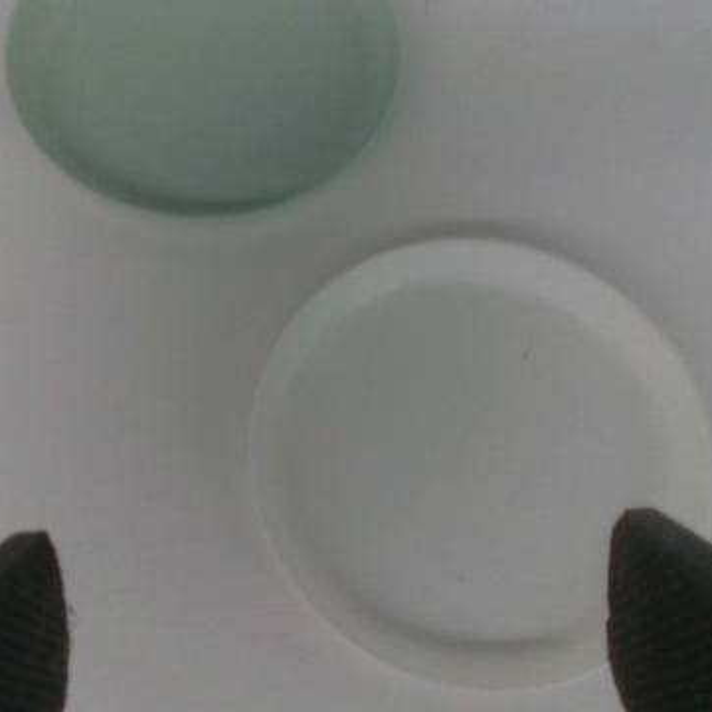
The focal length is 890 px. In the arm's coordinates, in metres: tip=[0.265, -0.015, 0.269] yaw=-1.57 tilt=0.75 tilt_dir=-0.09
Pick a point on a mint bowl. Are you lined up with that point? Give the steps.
Mint bowl: pixel (200, 89)
Spot straight below the gripper: (279, 672)
Gap right in the picture ≈ -0.037 m
Gap up in the picture ≈ 0.274 m
Picture right, in the arm's axes = (cos(yaw), sin(yaw)) = (cos(-1.57), sin(-1.57)) = (0.001, -1.000)
Picture up, in the arm's axes = (-sin(yaw), cos(yaw)) = (1.000, 0.001)
Move = gap right × picture right + gap up × picture up = -0.037 × (0.001, -1.000) + 0.274 × (1.000, 0.001) = (0.274, 0.037) m
Goal = tip + move = (0.265, -0.015) + (0.274, 0.037) = (0.539, 0.022) m
Length of the move = √(0.274² + 0.037²) = 0.276 m
Lined up (within 0.02 m)? 0.276 ≥ 0.02, so no
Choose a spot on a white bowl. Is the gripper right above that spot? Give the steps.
White bowl: pixel (483, 455)
Spot straight below the gripper: (279, 672)
Gap right in the picture ≈ 0.088 m
Gap up in the picture ≈ 0.086 m
Picture right, in the arm's axes = (cos(yaw), sin(yaw)) = (cos(-1.57), sin(-1.57)) = (0.001, -1.000)
Picture up, in the arm's axes = (-sin(yaw), cos(yaw)) = (1.000, 0.001)
Move = gap right × picture right + gap up × picture up = 0.088 × (0.001, -1.000) + 0.086 × (1.000, 0.001) = (0.086, -0.088) m
Goal = tip + move = (0.265, -0.015) + (0.086, -0.088) = (0.351, -0.103) m
Length of the move = √(0.086² + (-0.088)²) = 0.123 m
Lined up (within 0.02 m)? 0.123 ≥ 0.02, so no
